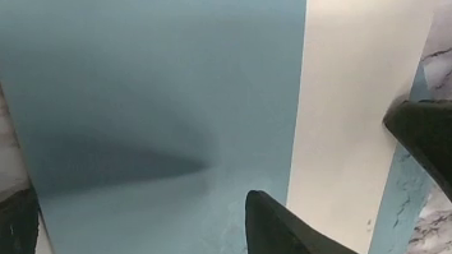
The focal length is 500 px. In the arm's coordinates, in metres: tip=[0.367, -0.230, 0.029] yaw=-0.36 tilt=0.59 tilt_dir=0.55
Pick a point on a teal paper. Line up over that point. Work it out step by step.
Teal paper: at (148, 65)
Going straight down, the gripper lands at: (124, 180)
Error right in the image ≈ 0.008 m
Error up in the image ≈ 0.037 m
Image right, in the arm's axes = (cos(yaw), sin(yaw)) = (cos(-0.36), sin(-0.36)) = (0.936, -0.352)
Image up, in the arm's axes = (-sin(yaw), cos(yaw)) = (0.352, 0.936)
Move = error right × image right + error up × image up = 0.008 × (0.936, -0.352) + 0.037 × (0.352, 0.936) = (0.021, 0.032) m
Target = tip + move = (0.367, -0.230) + (0.021, 0.032) = (0.388, -0.198) m
Distance to move = √(0.021² + 0.032²) = 0.038 m
Lined up before moving (within 0.02 m)? 0.038 ≥ 0.02, so no
